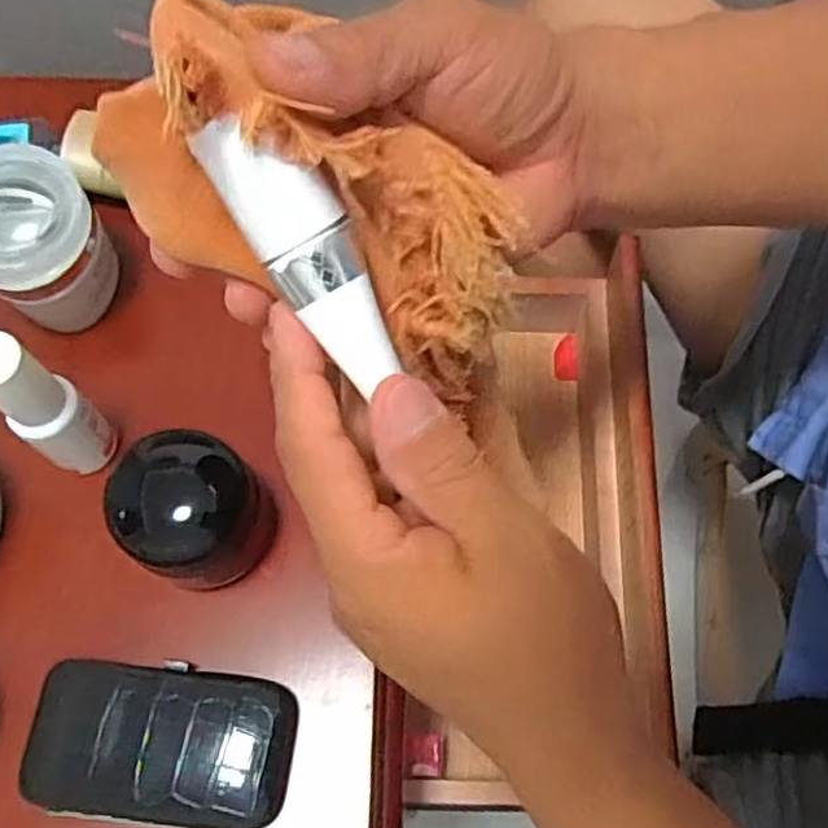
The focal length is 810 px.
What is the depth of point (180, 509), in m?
0.34
